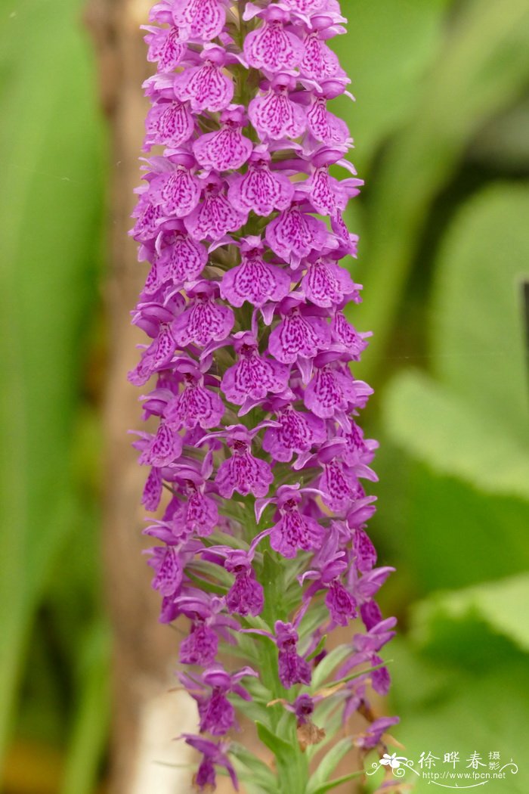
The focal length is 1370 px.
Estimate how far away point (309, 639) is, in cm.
31.3
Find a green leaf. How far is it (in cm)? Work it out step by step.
Location: (329, 665)
Edge pixels: (310, 688), (346, 645)
Size in pixels = sqrt((346 - 310)^2 + (688 - 645)^2) = 56 px
True size: about 1.3 cm
Depth = focal length * true size / size in pixels = 1370 * 1.3 / 56 = 31.8 cm
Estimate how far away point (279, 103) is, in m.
0.28
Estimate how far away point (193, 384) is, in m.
0.29
